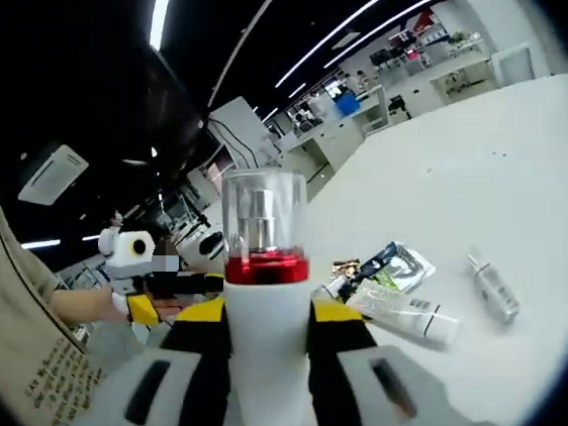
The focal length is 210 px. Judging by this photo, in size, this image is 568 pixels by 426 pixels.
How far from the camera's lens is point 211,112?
14.065 feet

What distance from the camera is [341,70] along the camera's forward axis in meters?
4.83

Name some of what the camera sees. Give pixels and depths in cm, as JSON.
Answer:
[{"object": "white pump bottle", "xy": [266, 300], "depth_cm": 8.0}]

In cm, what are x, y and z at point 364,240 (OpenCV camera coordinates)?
(17.6, 6.1, 44.0)

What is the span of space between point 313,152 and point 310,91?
254.8 centimetres

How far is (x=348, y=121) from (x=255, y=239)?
2.77 metres

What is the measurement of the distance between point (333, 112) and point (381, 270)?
9.541 feet

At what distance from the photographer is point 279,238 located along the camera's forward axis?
0.08 meters

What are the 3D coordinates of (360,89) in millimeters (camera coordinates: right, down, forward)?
(2135, -3339, 4819)

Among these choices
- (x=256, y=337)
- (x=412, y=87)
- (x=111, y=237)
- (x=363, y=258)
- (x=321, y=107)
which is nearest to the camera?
(x=256, y=337)

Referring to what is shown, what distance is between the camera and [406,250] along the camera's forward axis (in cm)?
32.8

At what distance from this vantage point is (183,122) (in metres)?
0.56

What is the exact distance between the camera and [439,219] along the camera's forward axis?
0.33m

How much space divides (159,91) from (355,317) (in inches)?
30.07

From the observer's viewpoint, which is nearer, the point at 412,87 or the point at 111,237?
the point at 111,237

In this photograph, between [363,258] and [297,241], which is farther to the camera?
[363,258]

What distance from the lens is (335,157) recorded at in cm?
298.5

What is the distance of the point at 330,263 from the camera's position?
450 mm
